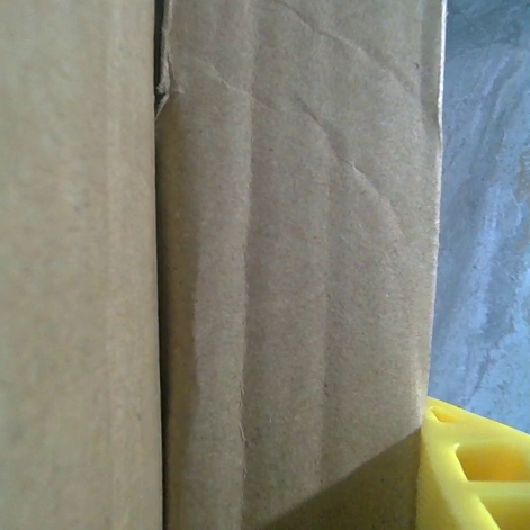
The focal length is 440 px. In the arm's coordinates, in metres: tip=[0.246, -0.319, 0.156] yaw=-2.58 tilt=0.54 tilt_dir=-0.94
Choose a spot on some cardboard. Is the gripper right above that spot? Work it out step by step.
Cardboard: pixel (298, 122)
Where the gripper would land: (284, 426)
Offset right in the image ≈ 0.004 m
Offset up in the image ≈ 0.051 m
Image right, in the arm's axes = (cos(yaw), sin(yaw)) = (cos(-2.58), sin(-2.58)) = (-0.846, -0.533)
Image up, in the arm's axes = (-sin(yaw), cos(yaw)) = (0.533, -0.846)
Move = offset right × image right + offset up × image up = 0.004 × (-0.846, -0.533) + 0.051 × (0.533, -0.846) = (0.024, -0.045) m
New position = tip + move = (0.246, -0.319) + (0.024, -0.045) = (0.270, -0.364) m
Distance to move = √(0.024² + (-0.045)²) = 0.051 m
Lined up (within 0.02 m)? 0.051 ≥ 0.02, so no
